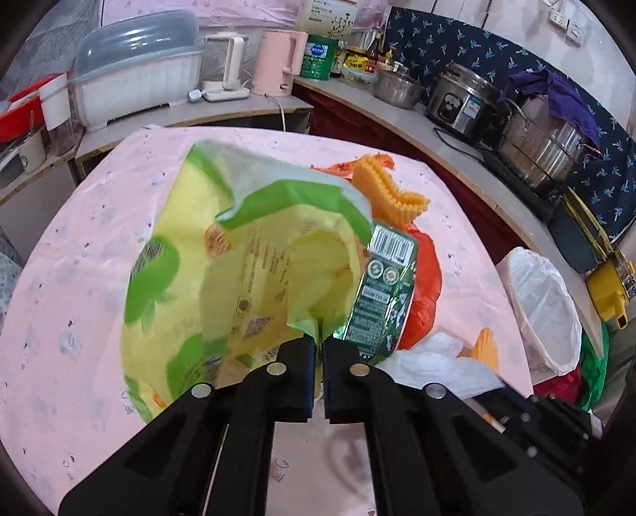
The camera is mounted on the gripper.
Measured from the camera, the farther of point (x=225, y=56) and point (x=318, y=310) is point (x=225, y=56).
distance from point (x=394, y=305) to point (x=357, y=59) is roughly 1.11 meters
Along the camera's viewing axis, point (x=223, y=91) is 0.56 meters out.
The direct distance between point (x=454, y=334) and point (x=225, y=56) works out to 0.83 meters.
The depth at point (x=394, y=305) is 0.16 meters.
Between point (x=254, y=137) and point (x=454, y=334), the one that comes first in depth is point (x=454, y=334).
Point (x=318, y=310) and point (x=223, y=91) are 0.74 meters apart.
From the viewpoint of this photo, point (x=357, y=59) is 0.80 meters away.
